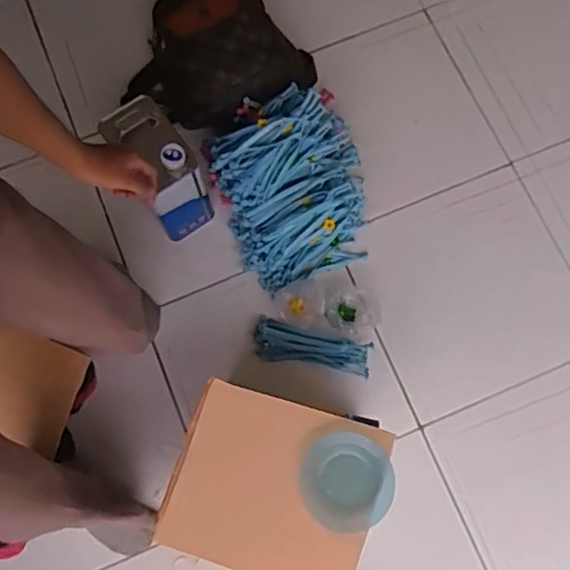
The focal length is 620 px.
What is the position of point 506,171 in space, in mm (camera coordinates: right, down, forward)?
(430, -222, 1200)

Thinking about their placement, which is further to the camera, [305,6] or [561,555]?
[305,6]

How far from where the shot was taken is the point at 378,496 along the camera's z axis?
840 millimetres

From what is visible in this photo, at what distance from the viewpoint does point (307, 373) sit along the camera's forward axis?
3.682 ft

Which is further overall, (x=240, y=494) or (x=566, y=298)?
(x=566, y=298)

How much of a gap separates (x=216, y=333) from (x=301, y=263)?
20.2 cm

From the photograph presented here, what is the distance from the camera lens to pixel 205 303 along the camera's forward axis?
114.7 centimetres

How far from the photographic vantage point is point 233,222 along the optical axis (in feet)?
3.79

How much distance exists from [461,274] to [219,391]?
1.698 feet

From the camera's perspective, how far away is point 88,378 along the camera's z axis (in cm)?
103.8

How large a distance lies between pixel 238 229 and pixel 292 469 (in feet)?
1.54

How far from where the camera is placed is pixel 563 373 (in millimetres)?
1091

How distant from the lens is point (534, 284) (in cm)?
110.8

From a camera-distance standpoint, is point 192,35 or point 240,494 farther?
point 192,35

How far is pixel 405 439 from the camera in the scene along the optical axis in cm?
111.0

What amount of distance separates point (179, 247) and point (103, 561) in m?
0.56

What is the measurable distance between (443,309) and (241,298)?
0.37 m

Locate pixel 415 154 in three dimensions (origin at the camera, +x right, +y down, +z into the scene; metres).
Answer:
(0.280, -0.281, 1.323)

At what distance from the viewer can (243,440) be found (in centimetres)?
87.8

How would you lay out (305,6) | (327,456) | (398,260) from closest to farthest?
1. (327,456)
2. (398,260)
3. (305,6)

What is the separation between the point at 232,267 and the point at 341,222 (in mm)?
224

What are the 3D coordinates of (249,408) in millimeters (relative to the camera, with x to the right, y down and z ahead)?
(-51, 176, 883)

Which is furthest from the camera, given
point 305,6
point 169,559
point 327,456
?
point 305,6
